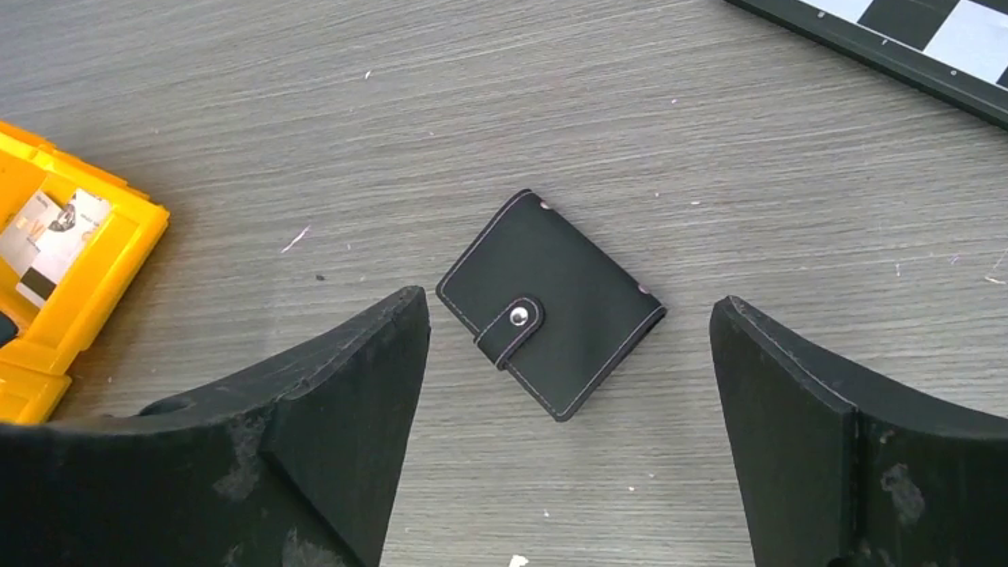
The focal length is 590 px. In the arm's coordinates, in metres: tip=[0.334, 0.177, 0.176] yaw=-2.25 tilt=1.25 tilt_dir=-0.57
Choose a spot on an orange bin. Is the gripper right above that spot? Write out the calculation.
Orange bin: pixel (57, 328)
Going straight down, the gripper lands at: (668, 382)
Gap right in the picture ≈ -0.370 m
Gap up in the picture ≈ 0.036 m
Picture right, in the arm's axes = (cos(yaw), sin(yaw)) = (cos(-2.25), sin(-2.25)) = (-0.628, -0.778)
Picture up, in the arm's axes = (-sin(yaw), cos(yaw)) = (0.778, -0.628)
Move = gap right × picture right + gap up × picture up = -0.370 × (-0.628, -0.778) + 0.036 × (0.778, -0.628) = (0.260, 0.265) m
Goal = tip + move = (0.334, 0.177) + (0.260, 0.265) = (0.594, 0.442) m
Distance to move = √(0.260² + 0.265²) = 0.371 m
Lined up (within 0.02 m)? 0.371 ≥ 0.02, so no
